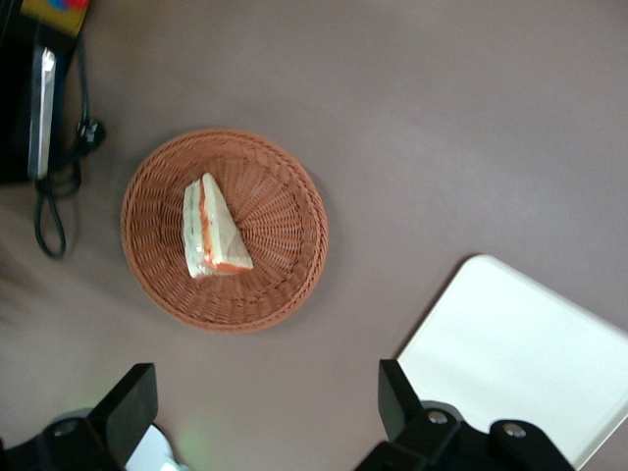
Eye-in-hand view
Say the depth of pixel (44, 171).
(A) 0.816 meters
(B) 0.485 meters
B
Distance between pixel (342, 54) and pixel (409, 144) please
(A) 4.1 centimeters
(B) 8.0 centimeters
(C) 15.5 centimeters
C
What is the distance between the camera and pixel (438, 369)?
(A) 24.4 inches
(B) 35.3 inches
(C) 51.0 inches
A
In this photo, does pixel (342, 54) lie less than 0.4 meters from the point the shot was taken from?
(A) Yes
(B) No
B
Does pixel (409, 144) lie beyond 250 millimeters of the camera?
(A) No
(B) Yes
B
